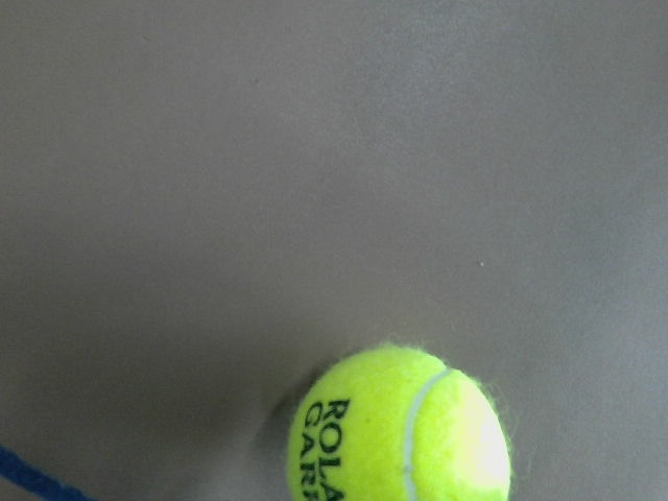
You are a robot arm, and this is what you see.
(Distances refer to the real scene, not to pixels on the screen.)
1. I'm wondering how far the spot at pixel 643,47 is from the spot at pixel 476,135. Tell me briefly.
Approximately 7.7 cm.
2. How far away does the spot at pixel 476,135 sit from the point where this was shot? Tell me briefly.
18.6 cm, roughly.
3. Looking at this photo, what's the depth of the spot at pixel 24,168? Tell me briefly.
I'd estimate 17.3 cm.
4. distance from camera to the spot at pixel 635,294? Tell me briefly.
Around 19.6 cm.
5. What's the range from the camera to the spot at pixel 565,32? Tell me briefly.
18.7 cm, roughly.
6. Tell me how far into the scene the spot at pixel 643,47 sits, measured from the camera. Tell me briefly.
Somewhere near 19.0 cm.
7. How far is the spot at pixel 216,350 from where the picture was taken? Tell me briefly.
Close to 18.2 cm.
